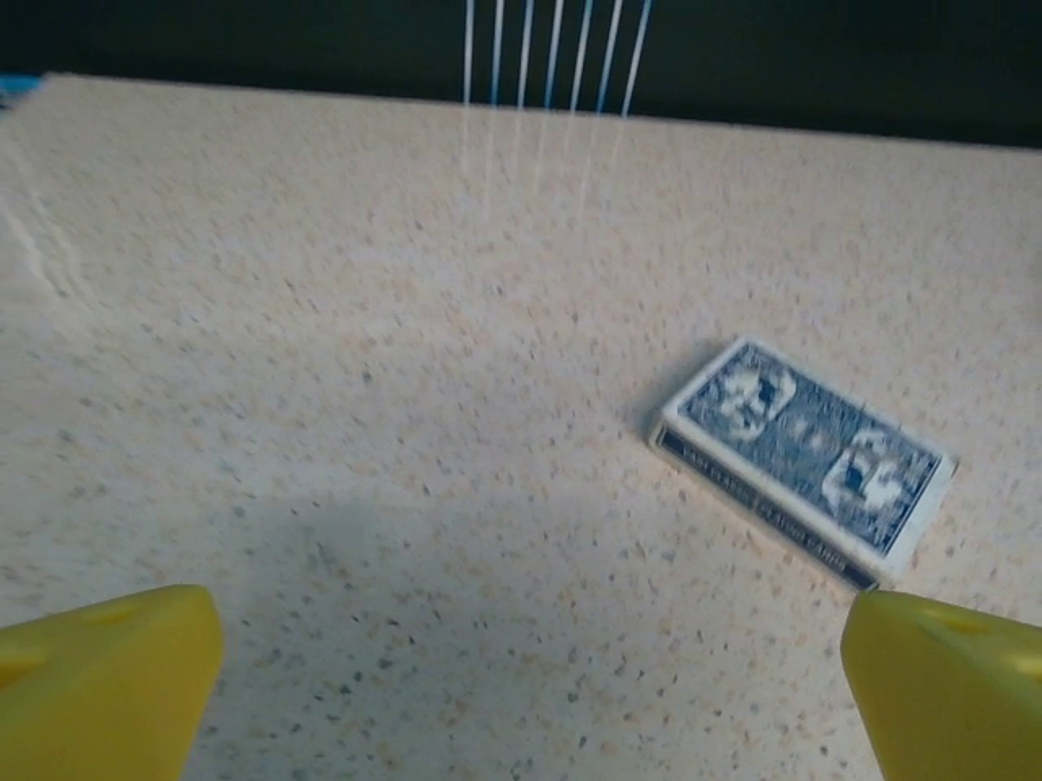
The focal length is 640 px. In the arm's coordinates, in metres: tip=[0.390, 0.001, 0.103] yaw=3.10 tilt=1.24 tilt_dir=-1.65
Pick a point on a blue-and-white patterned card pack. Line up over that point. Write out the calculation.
Blue-and-white patterned card pack: at (849, 487)
Going straight down, the gripper lands at: (487, 777)
Error right in the image ≈ 0.116 m
Error up in the image ≈ 0.085 m
Image right, in the arm's axes = (cos(yaw), sin(yaw)) = (cos(3.10), sin(3.10)) = (-0.999, 0.042)
Image up, in the arm's axes = (-sin(yaw), cos(yaw)) = (-0.042, -0.999)
Move = error right * image right + error up * image up = 0.116 * (-0.999, 0.042) + 0.085 * (-0.042, -0.999) = (-0.119, -0.080) m
Goal = tip + move = (0.390, 0.001) + (-0.119, -0.080) = (0.271, -0.079) m
Distance to move = sqrt((-0.119)^2 + (-0.080)^2) = 0.143 m
Lined up to begin with (within 0.02 m)? 0.143 >= 0.02, so no
